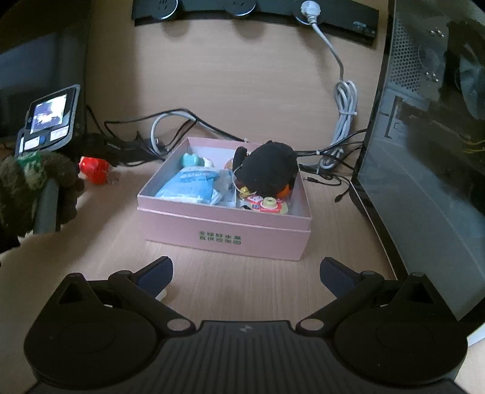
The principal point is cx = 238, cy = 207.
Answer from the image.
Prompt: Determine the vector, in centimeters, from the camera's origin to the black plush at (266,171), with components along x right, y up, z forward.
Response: (2.6, 4.4, 30.0)

